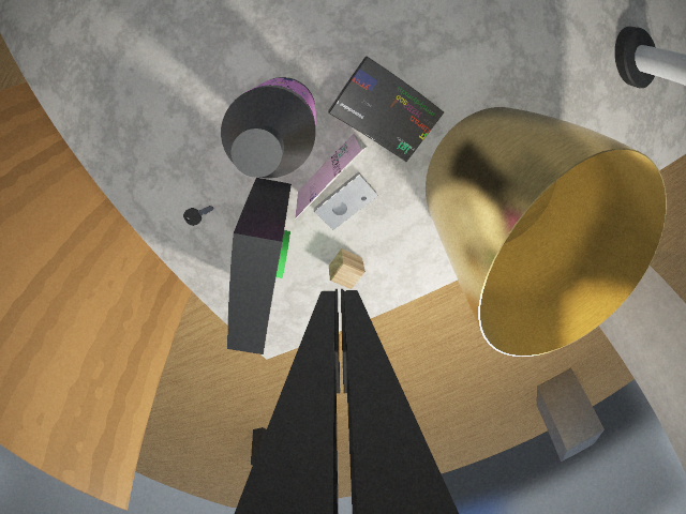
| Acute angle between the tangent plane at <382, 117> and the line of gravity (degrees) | 90 |
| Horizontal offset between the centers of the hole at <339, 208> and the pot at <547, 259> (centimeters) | 20.0 |
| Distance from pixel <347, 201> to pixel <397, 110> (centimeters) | 11.6 |
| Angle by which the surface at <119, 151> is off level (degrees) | 0 |
